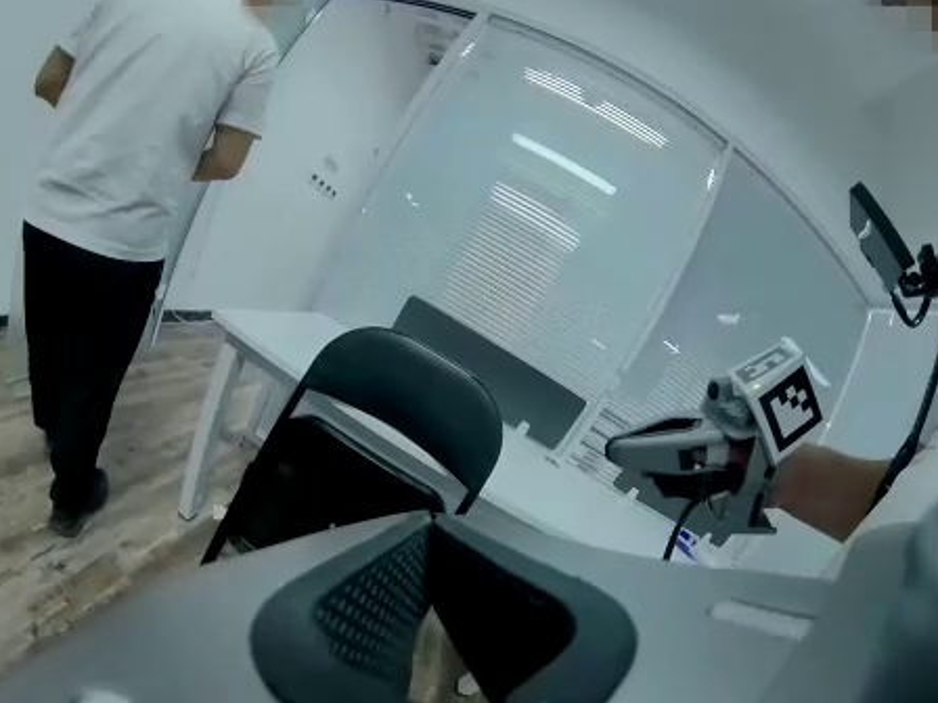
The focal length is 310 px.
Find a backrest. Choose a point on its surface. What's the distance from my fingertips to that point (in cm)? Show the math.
Where the fingertips would meet: at (447, 509), depth ≈ 11.0 cm
Backrest: at (390, 377), depth ≈ 60.3 cm
Forward = object depth - fingertip depth = 60.3 - 11.0 = 49.3 cm
Right of the fingertips ≈ -7.7 cm
Down from the fingertips ≈ -2.9 cm
Straight-line distance = sqrt(forward^2 + right^2 + down^2) = sqrt(49.3^2 + (-7.7)^2 + (-2.9)^2) = 50.0 cm
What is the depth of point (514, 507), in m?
0.591
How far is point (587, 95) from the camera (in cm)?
93.0
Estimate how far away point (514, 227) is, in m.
1.064
